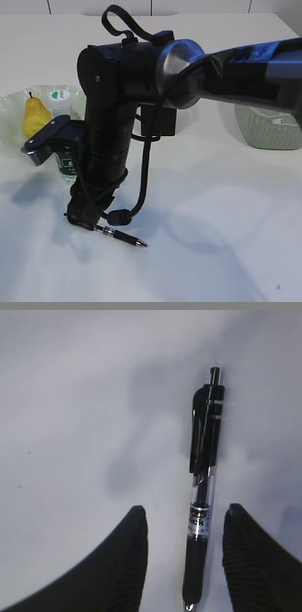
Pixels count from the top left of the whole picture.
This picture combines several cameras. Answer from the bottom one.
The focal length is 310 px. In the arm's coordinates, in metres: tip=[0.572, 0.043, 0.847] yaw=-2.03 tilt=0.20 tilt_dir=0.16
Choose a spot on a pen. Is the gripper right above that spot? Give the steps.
Pen: pixel (204, 499)
Going straight down, the gripper lands at: (192, 473)
Gap right in the picture ≈ 0.007 m
Gap up in the picture ≈ -0.014 m
Picture right, in the arm's axes = (cos(yaw), sin(yaw)) = (cos(-2.03), sin(-2.03)) = (-0.443, -0.896)
Picture up, in the arm's axes = (-sin(yaw), cos(yaw)) = (0.896, -0.443)
Move = gap right × picture right + gap up × picture up = 0.007 × (-0.443, -0.896) + (-0.014) × (0.896, -0.443) = (-0.016, 0.000) m
New position = tip + move = (0.572, 0.043) + (-0.016, 0.000) = (0.556, 0.043) m
Length of the move = √((-0.016)² + 0.000²) = 0.016 m
Lined up (within 0.02 m)? 0.016 < 0.02, so yes
